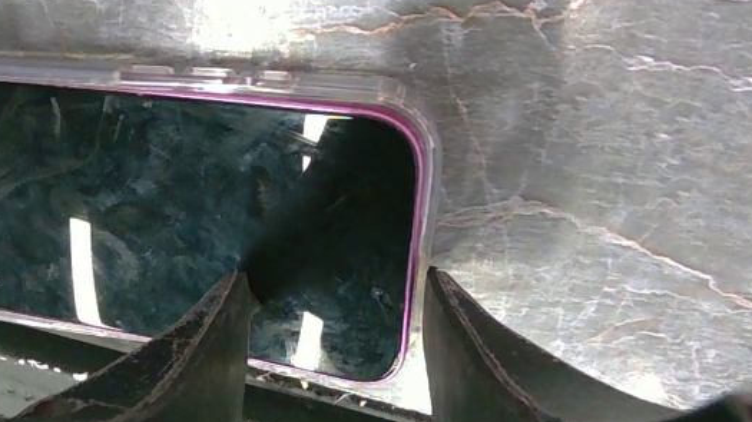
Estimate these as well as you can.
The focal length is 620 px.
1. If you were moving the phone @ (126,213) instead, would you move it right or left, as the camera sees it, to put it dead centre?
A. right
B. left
A.
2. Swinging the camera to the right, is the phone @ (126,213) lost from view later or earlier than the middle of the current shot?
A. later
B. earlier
B.
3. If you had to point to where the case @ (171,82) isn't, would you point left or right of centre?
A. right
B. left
A.
